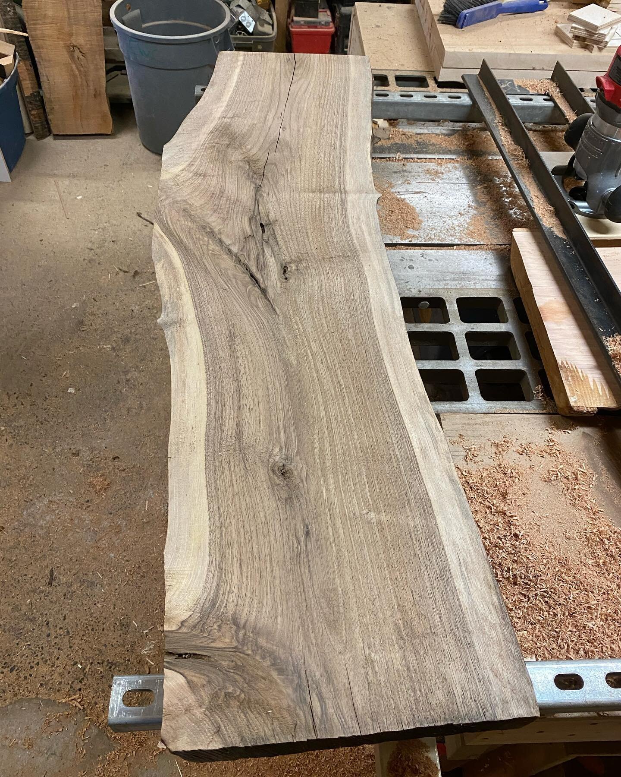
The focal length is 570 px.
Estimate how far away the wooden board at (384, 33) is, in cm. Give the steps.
Opposite edges: (347, 53), (428, 53)
True span ≈ 27.6 cm
Span in the image = 428 − 347 = 81 px
Distance from the camera = focal length × true span / span in the image = 570 × 27.6 / 81 = 194.2 cm
